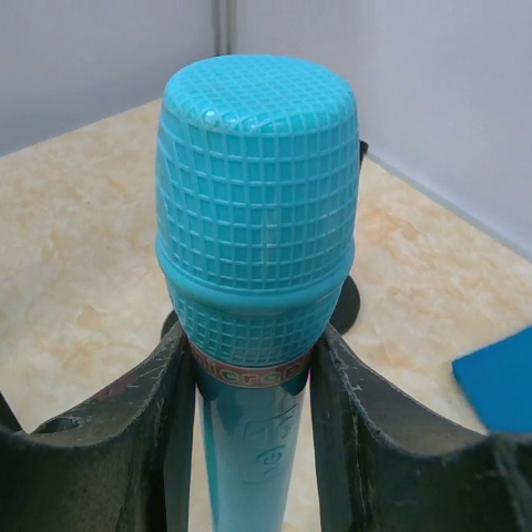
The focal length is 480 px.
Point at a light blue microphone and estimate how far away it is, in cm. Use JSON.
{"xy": [256, 132], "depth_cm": 7.9}
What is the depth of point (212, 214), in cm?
8.6
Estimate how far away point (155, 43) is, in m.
0.795
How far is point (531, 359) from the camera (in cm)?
48.1
